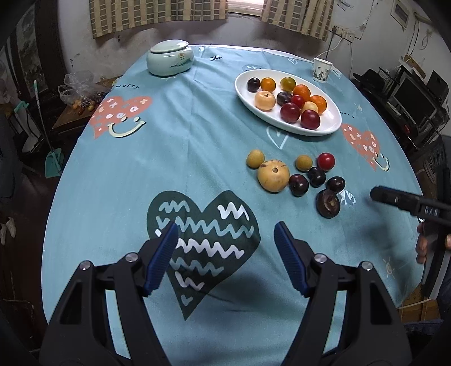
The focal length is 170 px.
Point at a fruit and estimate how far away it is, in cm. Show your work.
Location: (273, 173)
Edge pixels: (262, 163), (284, 186)
Size in pixels = sqrt((284 - 262)^2 + (186 - 163)^2) = 32 px
Real size: about 4.3 cm
Distance from the camera = focal length * real size / size in pixels = 170 * 4.3 / 32 = 22.8 cm
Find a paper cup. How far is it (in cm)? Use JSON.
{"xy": [321, 66], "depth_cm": 41.8}
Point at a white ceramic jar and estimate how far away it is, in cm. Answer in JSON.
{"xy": [169, 57], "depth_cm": 34.2}
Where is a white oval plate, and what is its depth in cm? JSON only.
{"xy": [331, 118], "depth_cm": 32.9}
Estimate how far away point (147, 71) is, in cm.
39.4
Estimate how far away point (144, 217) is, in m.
0.20
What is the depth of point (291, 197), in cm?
23.3
